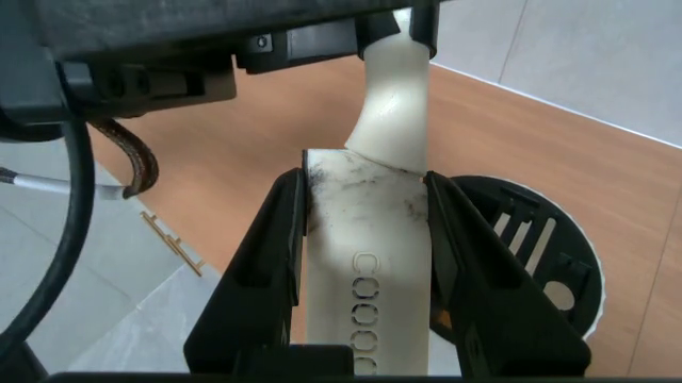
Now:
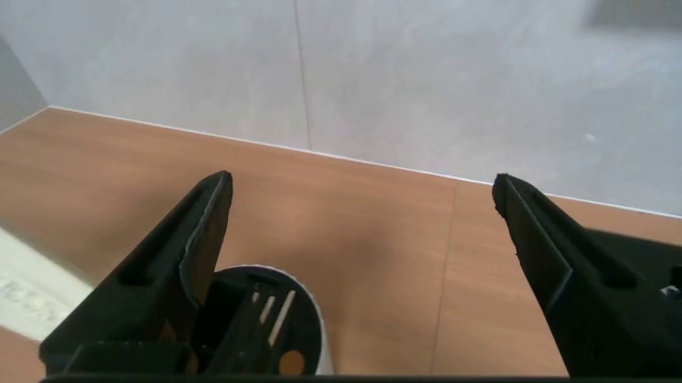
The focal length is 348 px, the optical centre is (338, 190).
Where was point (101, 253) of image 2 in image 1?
[279, 141]
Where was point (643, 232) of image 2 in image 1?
out of view
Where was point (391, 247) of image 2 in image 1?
[589, 210]
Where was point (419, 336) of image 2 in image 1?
[620, 315]
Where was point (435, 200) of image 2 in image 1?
[654, 171]
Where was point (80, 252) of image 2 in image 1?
[260, 136]
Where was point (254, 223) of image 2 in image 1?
[428, 147]
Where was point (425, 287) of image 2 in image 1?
[632, 265]
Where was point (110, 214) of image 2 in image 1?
[286, 107]
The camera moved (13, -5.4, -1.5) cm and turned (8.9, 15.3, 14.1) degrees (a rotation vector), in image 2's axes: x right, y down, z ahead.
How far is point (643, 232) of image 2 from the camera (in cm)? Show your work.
In image 1: out of view, so can't triangulate
Depth by eye ≈ 56.0 cm
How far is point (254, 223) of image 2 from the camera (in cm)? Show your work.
In image 1: (428, 147)
Lens distortion: small
Corrected for the turn = (428, 147) rotated by (-8.9, -15.3, -14.1) degrees = (327, 193)
Disparity in x = 327 − 254 = 73 px
Pixels from centre = 327 − 338 = -11 px
Depth = (focal length × move right − pixels from centre × move ahead) / disparity = (348 × 13 − (-11) × (-1.5)) / 73 = (4524 − 16.5) / 73 = 4507.5 / 73 = 61.7 cm
